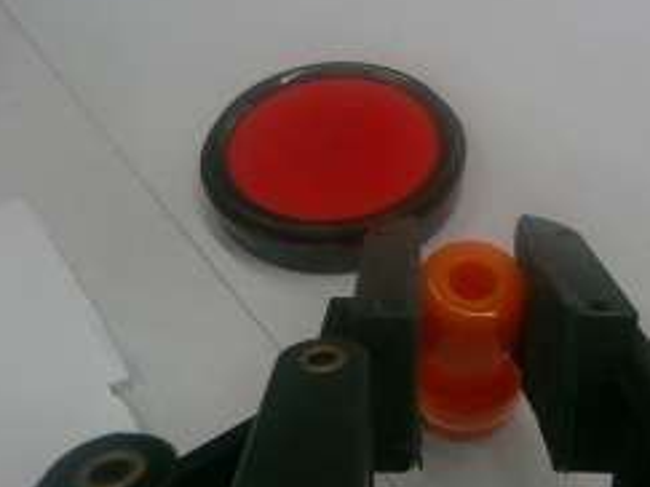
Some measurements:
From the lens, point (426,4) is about 8.4 in away.
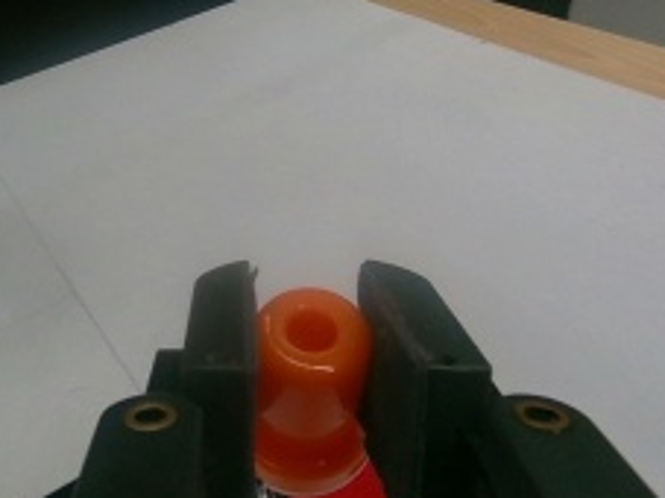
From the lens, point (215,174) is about 12.7 in away.
